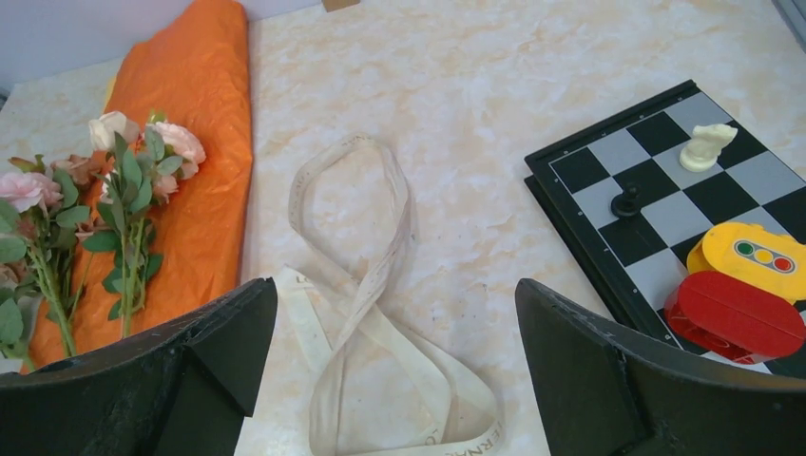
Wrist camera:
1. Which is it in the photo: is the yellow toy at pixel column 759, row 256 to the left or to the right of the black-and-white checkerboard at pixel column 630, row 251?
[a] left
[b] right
[b] right
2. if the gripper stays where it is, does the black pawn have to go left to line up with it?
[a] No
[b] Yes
[b] Yes
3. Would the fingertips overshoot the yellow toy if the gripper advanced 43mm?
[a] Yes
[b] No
[b] No
